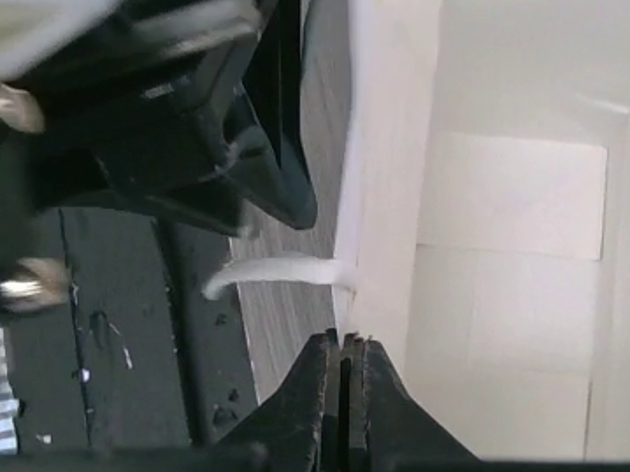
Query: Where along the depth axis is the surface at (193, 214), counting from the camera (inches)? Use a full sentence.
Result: From where the picture was taken, the surface at (193, 214) is about 8.0 inches away.
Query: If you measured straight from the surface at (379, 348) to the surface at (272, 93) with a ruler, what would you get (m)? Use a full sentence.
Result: The distance of the surface at (379, 348) from the surface at (272, 93) is about 0.092 meters.
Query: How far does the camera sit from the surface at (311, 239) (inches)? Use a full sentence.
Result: Measured from the camera, the surface at (311, 239) is 16.4 inches away.
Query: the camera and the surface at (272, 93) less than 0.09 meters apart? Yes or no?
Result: No
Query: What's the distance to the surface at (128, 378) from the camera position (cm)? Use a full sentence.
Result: The surface at (128, 378) has a depth from the camera of 41.4 centimeters.
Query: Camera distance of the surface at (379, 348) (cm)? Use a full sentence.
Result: In camera coordinates, the surface at (379, 348) has a depth of 13.5 centimeters.
